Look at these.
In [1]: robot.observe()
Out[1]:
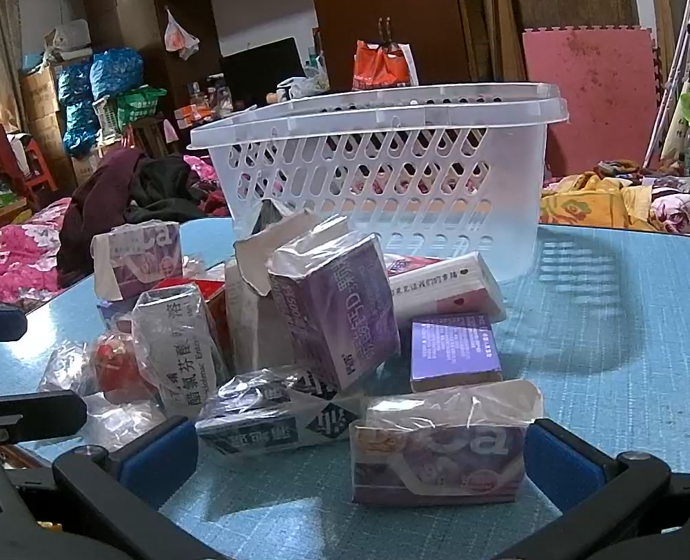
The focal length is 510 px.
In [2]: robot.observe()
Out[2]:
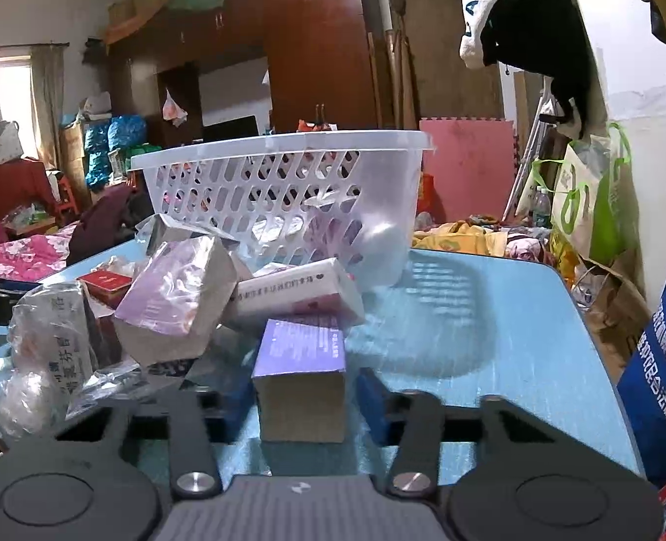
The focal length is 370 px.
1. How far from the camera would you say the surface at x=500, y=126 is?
2412 mm.
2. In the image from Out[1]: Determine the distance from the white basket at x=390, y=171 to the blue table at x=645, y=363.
205 mm.
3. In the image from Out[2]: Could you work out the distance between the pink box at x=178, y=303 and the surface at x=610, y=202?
1008 mm.
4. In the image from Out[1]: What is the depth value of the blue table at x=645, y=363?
248 mm.
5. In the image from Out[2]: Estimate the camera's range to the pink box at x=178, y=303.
149 mm.
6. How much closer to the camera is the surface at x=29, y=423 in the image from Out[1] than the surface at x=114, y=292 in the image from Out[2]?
46 mm.
